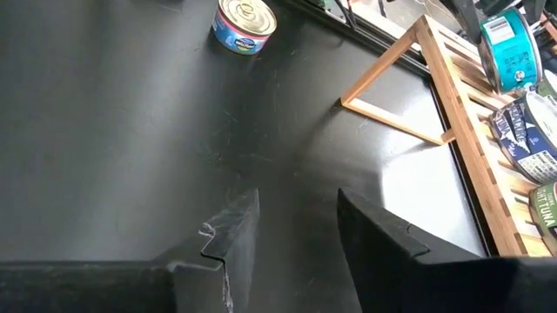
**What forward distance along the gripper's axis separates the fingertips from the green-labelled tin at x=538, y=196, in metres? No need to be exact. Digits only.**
0.11

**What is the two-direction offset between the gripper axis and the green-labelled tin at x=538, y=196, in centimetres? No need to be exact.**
20 right, then 5 down

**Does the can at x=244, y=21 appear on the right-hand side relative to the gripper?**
nope

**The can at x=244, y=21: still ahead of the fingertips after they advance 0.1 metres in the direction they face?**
yep

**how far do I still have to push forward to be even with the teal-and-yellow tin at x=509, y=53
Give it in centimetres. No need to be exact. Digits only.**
19

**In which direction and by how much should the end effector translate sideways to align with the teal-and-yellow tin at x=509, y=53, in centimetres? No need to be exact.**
21 right

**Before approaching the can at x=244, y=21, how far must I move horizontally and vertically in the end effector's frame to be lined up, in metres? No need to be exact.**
0.05 left, then 0.09 up

